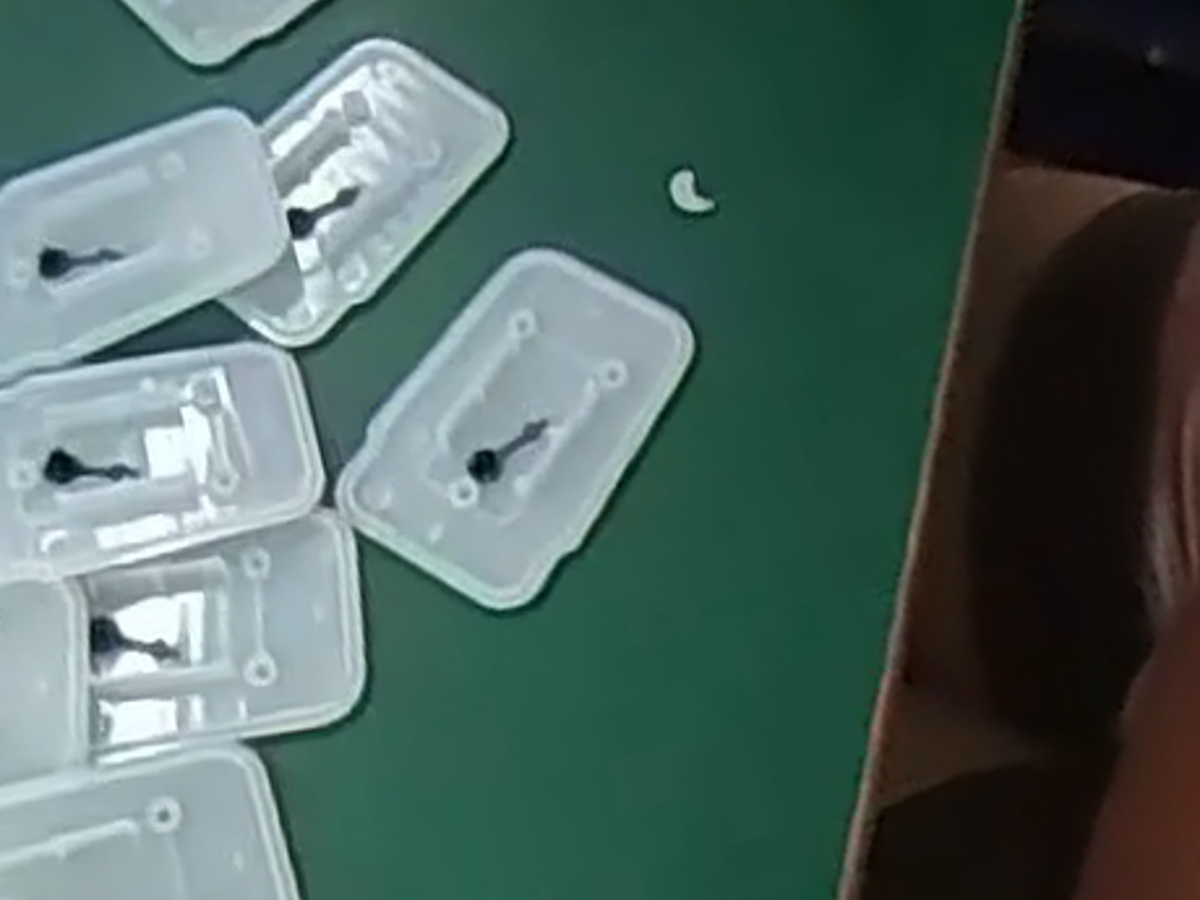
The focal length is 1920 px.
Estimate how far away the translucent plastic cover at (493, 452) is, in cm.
36.5
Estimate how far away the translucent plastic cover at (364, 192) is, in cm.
38.9
